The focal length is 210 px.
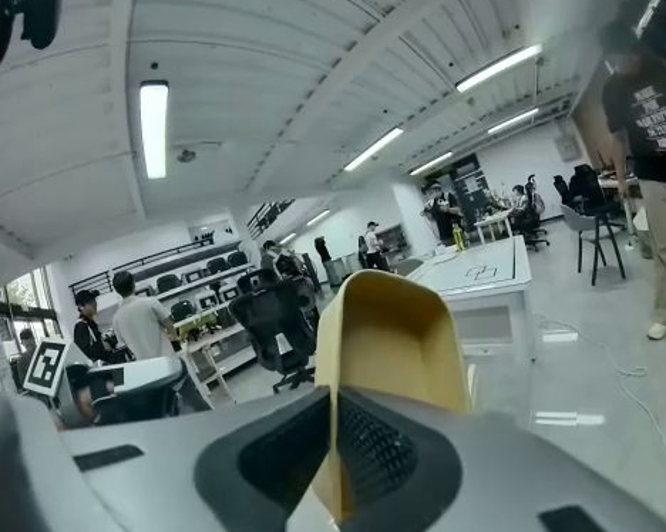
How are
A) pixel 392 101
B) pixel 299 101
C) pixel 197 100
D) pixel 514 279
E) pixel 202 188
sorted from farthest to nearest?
pixel 202 188 > pixel 392 101 > pixel 299 101 > pixel 197 100 > pixel 514 279

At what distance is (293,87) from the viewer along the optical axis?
2.003m

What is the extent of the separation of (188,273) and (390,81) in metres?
3.863

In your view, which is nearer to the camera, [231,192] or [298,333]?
[298,333]

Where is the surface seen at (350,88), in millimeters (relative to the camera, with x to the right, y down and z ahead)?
(223, -2250, 2305)

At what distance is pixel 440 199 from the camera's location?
2.670 m

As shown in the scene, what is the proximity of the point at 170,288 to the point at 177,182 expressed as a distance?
1.558 metres

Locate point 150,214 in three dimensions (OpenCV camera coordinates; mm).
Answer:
(-2965, -884, 2843)

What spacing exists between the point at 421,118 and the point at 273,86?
2700 millimetres

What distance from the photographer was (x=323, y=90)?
2076 mm

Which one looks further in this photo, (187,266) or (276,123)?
(187,266)

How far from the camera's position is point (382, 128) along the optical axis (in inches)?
139.99

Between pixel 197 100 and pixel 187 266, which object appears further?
pixel 187 266

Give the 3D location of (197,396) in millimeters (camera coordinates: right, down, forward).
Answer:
(-1195, 1125, 1501)

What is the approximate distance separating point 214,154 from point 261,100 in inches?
40.66

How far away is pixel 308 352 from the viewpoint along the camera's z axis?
5.359ft

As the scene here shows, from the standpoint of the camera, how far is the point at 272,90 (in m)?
1.933

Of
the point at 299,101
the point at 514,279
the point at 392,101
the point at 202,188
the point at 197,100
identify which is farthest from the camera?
the point at 202,188

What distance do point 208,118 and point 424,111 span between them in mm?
3395

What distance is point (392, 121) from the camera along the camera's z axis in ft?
11.123

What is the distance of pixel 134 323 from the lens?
49.86 inches

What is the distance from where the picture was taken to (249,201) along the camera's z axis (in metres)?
3.971

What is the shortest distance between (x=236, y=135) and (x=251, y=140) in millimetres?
239
